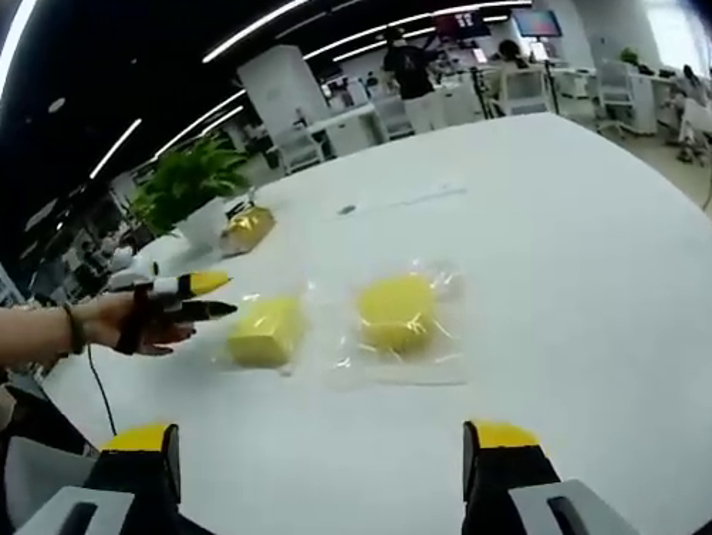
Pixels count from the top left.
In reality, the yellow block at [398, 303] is 70 mm wide.
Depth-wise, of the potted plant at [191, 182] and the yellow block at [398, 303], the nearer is the yellow block.
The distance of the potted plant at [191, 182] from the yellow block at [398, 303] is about 698 mm.
